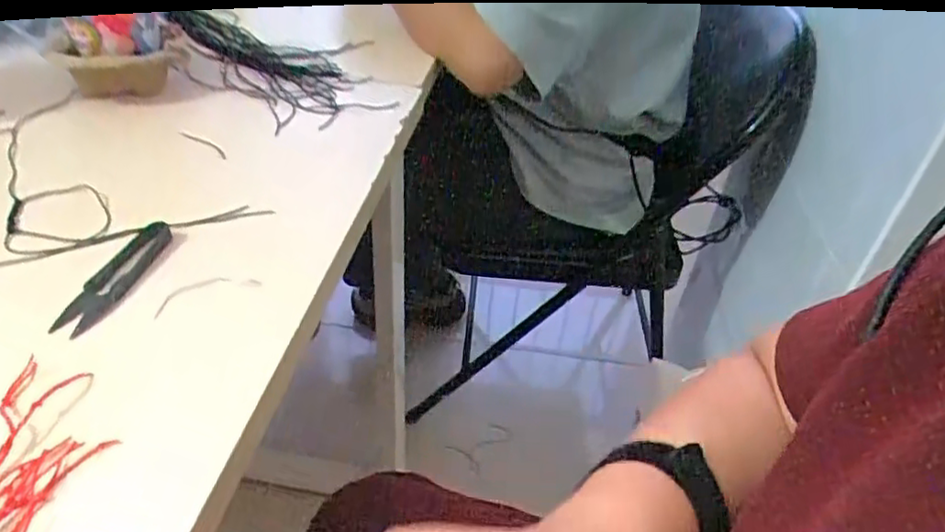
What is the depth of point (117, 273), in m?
0.41
